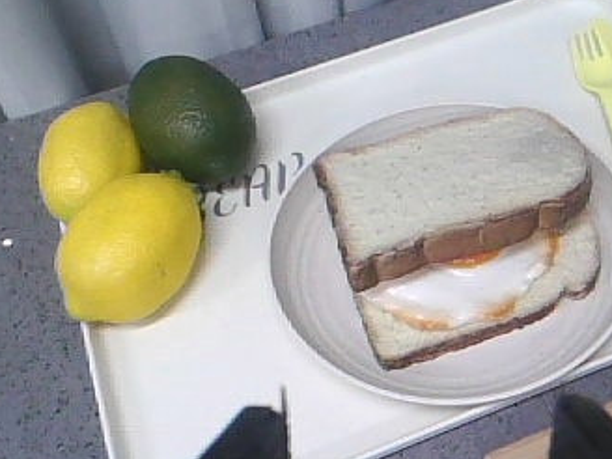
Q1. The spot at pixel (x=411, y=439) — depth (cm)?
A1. 43.1 centimeters, roughly.

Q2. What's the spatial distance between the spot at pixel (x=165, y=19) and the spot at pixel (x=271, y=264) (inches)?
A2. I get 8.3 inches.

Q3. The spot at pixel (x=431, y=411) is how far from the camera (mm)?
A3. Roughly 448 millimeters.

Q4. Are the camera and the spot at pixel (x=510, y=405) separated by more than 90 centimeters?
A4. no

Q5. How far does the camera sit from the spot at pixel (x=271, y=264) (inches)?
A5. Roughly 19.3 inches from the viewpoint.

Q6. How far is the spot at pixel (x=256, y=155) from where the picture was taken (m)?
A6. Approximately 0.572 meters.

